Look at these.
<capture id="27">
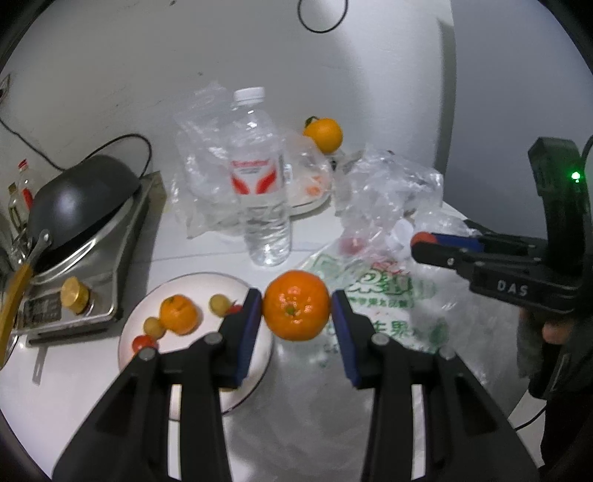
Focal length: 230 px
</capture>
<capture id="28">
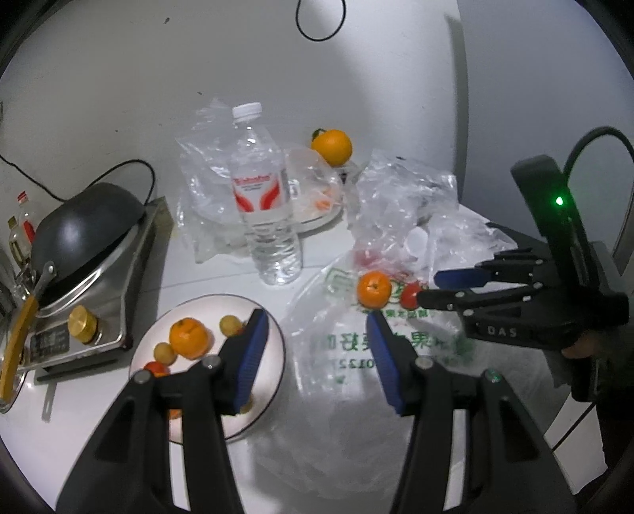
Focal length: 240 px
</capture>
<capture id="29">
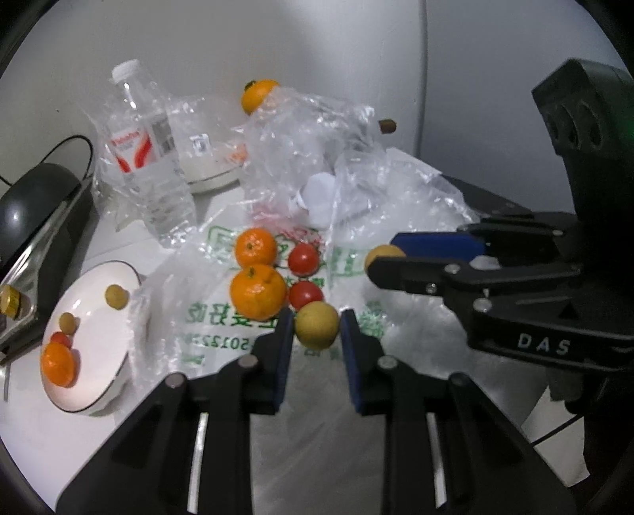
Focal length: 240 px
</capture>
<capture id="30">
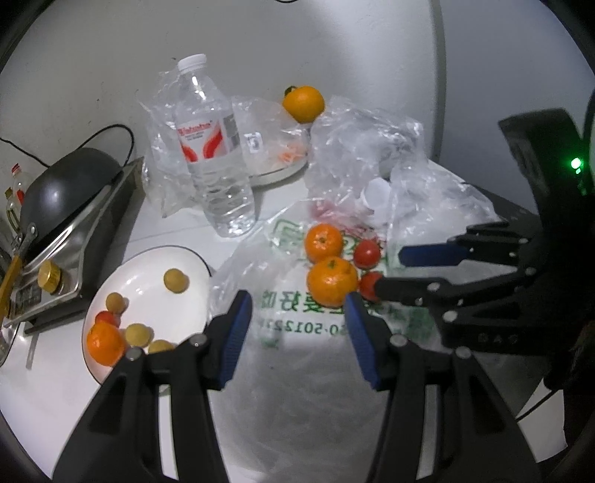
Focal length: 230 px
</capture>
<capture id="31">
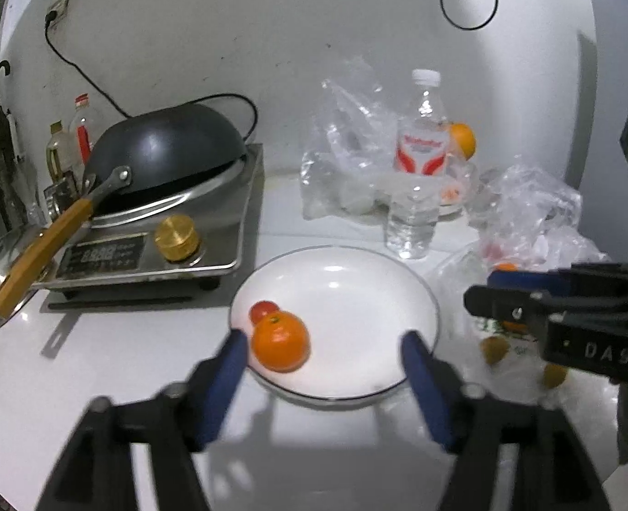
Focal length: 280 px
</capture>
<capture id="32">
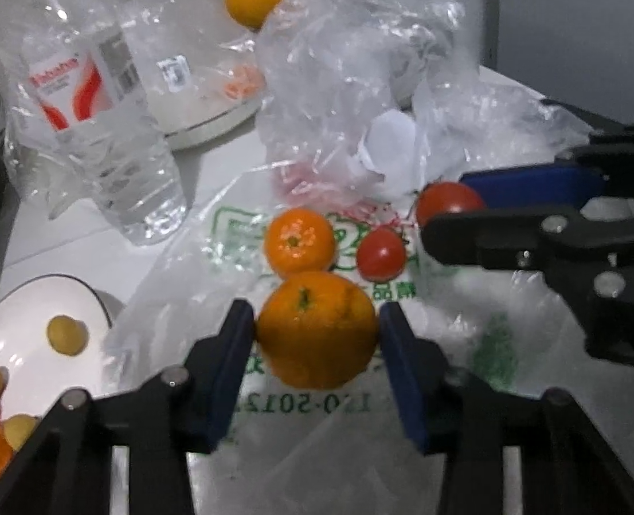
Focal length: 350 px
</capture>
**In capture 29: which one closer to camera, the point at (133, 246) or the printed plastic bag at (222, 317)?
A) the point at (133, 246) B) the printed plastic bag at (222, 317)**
B

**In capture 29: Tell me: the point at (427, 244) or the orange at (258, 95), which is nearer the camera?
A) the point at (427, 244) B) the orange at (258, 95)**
A

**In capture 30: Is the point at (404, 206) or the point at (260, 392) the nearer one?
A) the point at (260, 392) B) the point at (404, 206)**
A

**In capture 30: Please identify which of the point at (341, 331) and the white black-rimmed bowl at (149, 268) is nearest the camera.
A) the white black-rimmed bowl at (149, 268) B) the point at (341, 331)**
B

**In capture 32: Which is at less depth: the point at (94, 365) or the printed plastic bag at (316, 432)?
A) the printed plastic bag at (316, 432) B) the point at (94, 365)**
A

